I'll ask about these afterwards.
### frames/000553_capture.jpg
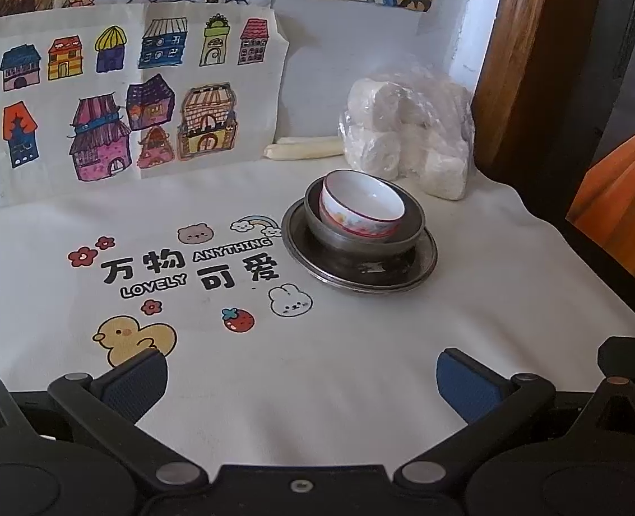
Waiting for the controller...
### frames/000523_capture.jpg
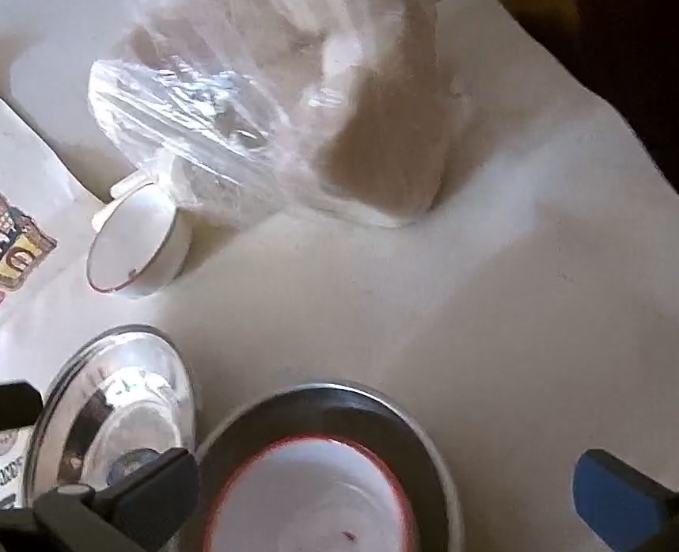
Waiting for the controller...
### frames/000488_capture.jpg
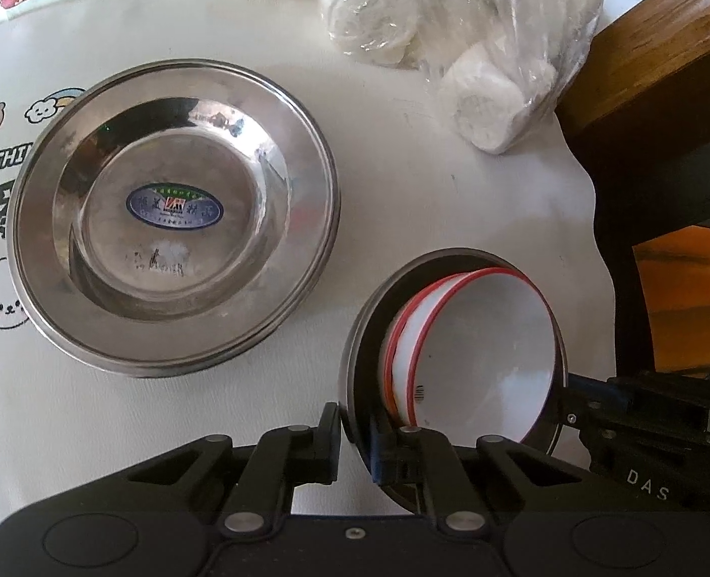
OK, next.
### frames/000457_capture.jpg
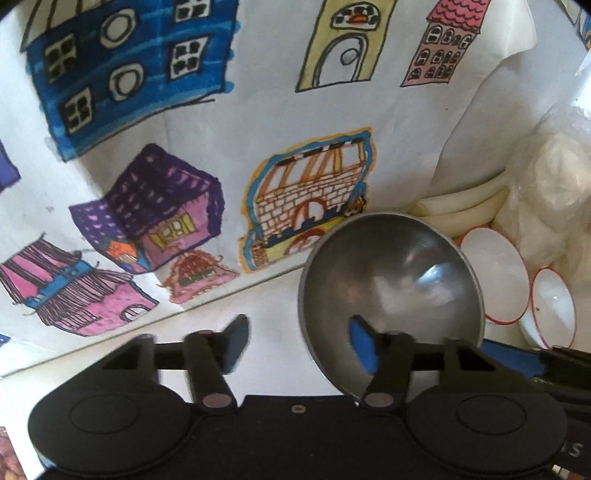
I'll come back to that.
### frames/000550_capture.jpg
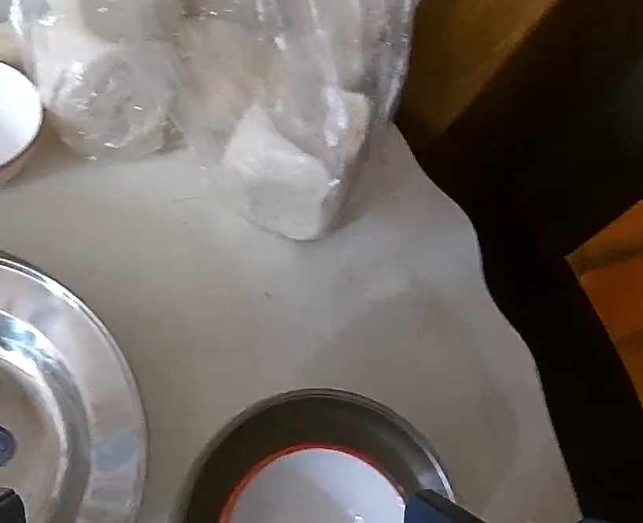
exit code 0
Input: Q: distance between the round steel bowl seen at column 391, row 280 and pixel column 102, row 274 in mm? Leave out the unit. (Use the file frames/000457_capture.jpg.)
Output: 172
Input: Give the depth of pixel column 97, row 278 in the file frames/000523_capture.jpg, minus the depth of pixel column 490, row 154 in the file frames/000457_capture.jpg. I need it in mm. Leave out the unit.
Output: 193
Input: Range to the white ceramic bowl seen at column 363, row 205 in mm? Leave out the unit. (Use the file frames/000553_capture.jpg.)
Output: 412
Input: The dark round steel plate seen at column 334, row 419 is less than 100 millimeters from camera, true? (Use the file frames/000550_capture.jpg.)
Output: no
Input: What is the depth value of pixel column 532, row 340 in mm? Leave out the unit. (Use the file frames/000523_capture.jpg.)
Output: 239
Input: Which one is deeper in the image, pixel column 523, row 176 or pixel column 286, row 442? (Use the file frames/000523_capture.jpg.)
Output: pixel column 523, row 176
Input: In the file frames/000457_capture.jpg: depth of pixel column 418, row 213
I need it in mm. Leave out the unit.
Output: 218
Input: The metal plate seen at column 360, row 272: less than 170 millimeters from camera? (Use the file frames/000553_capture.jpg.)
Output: no
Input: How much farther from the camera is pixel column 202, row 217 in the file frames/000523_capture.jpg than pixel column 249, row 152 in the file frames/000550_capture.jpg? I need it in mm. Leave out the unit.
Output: 86
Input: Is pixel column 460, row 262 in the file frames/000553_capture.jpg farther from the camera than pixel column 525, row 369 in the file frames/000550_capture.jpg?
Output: yes
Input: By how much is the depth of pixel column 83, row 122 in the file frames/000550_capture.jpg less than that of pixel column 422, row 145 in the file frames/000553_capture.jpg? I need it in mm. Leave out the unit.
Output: 285
